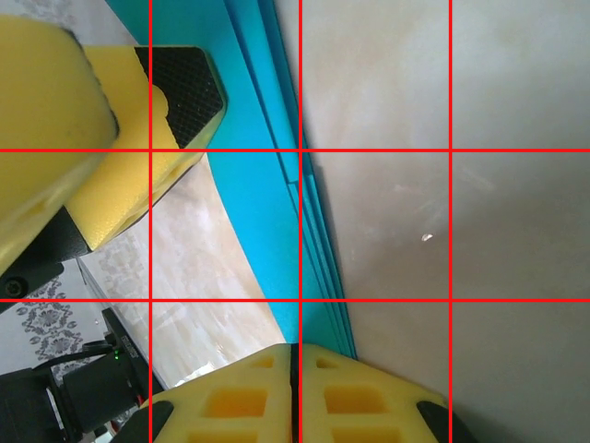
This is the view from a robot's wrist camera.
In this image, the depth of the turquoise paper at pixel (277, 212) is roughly 9 cm.
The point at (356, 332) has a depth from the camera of 8 cm.
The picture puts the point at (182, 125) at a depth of 8 cm.
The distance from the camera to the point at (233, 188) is 10 cm.
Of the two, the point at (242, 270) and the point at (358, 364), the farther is the point at (242, 270).
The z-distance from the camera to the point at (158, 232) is 18 cm.
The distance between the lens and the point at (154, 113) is 8 cm.
